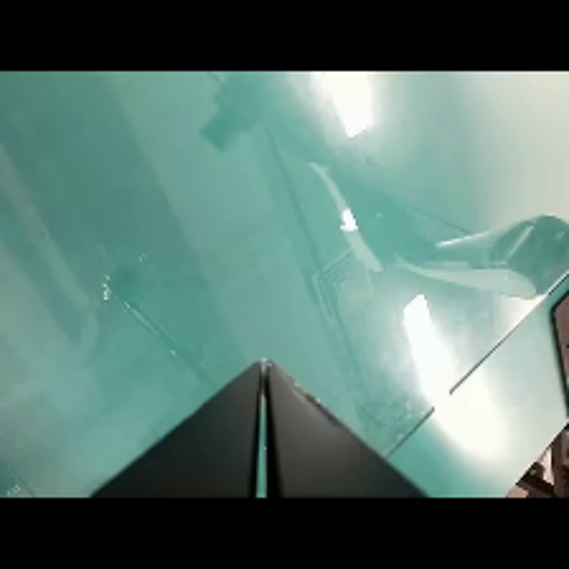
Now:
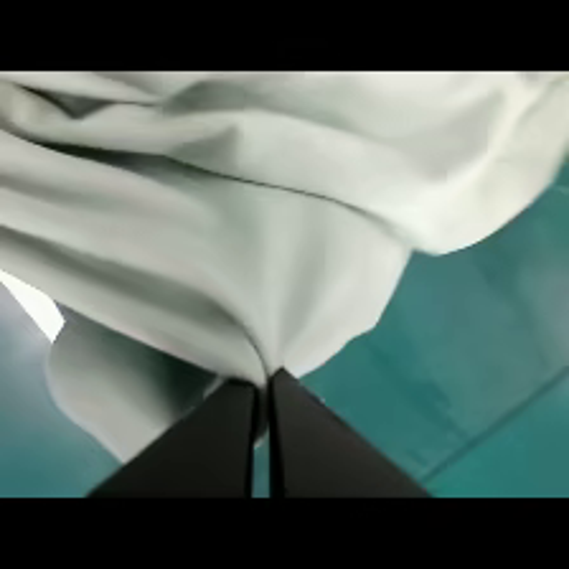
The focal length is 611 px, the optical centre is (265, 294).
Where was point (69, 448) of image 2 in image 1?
out of view
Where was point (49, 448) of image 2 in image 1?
out of view
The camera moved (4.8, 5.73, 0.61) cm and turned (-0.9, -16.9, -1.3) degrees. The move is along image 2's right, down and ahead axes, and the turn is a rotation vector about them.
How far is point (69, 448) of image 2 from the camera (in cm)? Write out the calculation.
Match in image 1: out of view, so can't triangulate
Estimated depth ≈ 34.5 cm
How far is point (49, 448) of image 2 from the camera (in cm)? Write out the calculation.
Match in image 1: out of view, so can't triangulate
Estimated depth ≈ 34.2 cm
